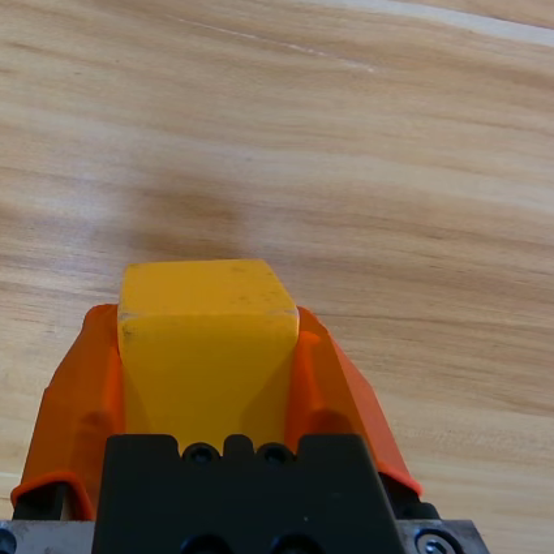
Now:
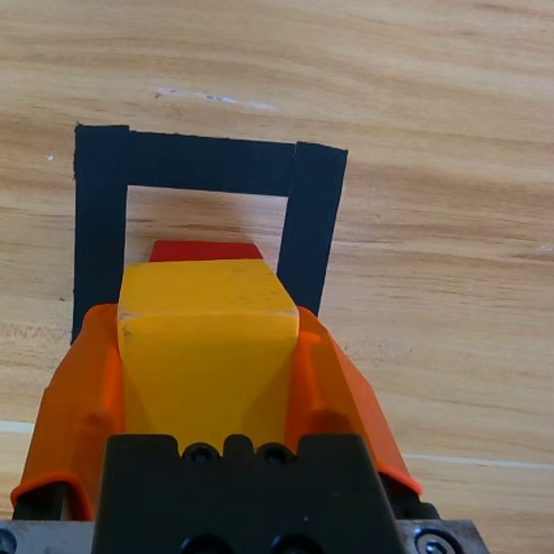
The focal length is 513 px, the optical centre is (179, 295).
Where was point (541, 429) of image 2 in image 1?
hidden
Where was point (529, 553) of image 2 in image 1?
out of view
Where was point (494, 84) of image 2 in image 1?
[40, 121]
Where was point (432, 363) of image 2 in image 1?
[30, 388]
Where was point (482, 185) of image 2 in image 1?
[47, 219]
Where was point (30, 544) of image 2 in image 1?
on the gripper
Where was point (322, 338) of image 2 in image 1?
on the gripper
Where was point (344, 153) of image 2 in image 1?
out of view
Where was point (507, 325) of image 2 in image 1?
hidden
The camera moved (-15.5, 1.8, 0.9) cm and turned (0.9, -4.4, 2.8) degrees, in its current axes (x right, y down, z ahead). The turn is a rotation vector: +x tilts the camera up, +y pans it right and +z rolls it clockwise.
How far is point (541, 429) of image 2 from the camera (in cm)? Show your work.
Same point in image 1: hidden, so can't triangulate
Estimated depth ≈ 22.9 cm
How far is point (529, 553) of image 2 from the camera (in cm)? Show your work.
Same point in image 1: out of view, so can't triangulate
Estimated depth ≈ 25.0 cm
